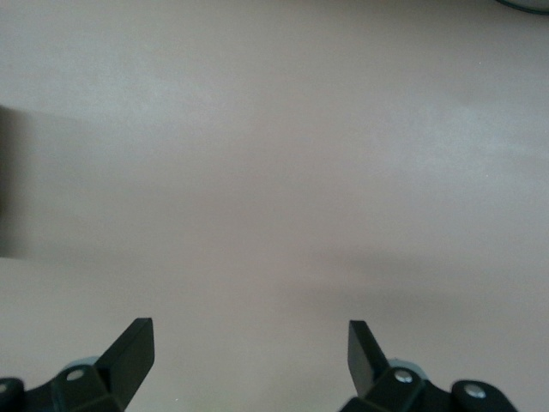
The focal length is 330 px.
> What's the camera's distance to the point at <208, 194>? Use cm. A rough figure will do.
57 cm
> how far is the point at <224, 367> from the point at <208, 194> in real life
Use cm. A rough figure will do.
33 cm
> Depth to the point at <239, 134>, please. Use cm. A rough figure will do.
56 cm
